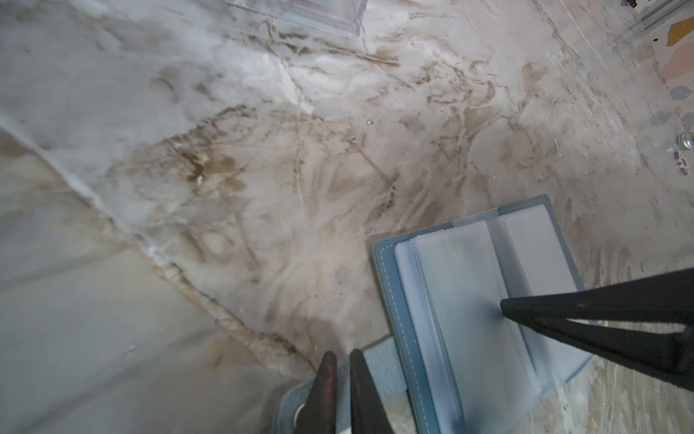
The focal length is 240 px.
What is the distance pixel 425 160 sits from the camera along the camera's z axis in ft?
0.49

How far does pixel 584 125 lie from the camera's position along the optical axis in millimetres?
262

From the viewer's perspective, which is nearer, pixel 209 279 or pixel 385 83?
pixel 209 279

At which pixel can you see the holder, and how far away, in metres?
[386, 270], 0.116 metres

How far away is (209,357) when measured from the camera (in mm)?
84

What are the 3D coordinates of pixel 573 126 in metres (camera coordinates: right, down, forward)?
(0.237, -0.096, 0.251)

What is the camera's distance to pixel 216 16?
0.12 m

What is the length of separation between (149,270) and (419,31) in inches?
8.44

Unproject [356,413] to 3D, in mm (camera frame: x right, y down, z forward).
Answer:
(4, 48, 67)

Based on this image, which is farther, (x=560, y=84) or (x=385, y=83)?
(x=560, y=84)

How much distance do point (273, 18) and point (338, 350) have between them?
0.16 meters

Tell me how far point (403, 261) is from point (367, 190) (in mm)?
38

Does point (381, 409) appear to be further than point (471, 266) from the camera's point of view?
No

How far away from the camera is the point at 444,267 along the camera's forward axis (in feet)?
0.41

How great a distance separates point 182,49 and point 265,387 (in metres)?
0.13

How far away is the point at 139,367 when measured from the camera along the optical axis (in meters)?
0.08

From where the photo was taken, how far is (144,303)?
81 millimetres

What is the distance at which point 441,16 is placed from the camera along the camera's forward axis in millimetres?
196
